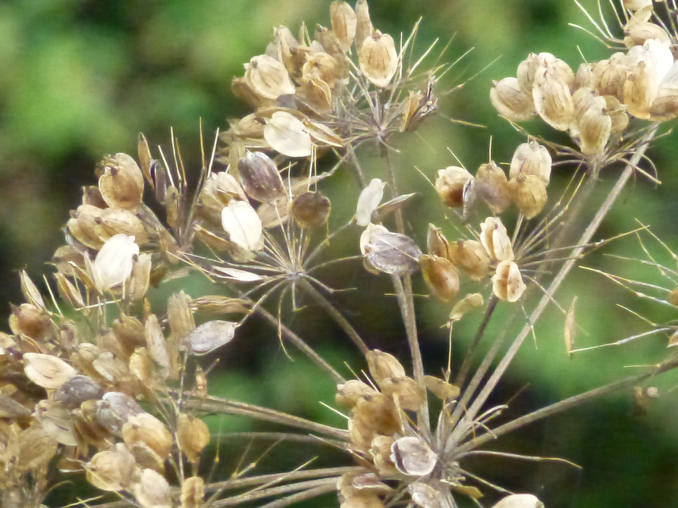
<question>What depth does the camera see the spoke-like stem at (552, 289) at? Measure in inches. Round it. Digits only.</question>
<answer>9</answer>
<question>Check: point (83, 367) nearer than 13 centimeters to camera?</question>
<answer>nope</answer>
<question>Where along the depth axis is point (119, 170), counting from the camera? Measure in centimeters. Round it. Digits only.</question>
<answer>23</answer>
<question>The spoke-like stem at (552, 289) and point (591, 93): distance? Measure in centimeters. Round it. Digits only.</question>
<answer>3</answer>
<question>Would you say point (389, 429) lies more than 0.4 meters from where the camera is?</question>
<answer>nope</answer>
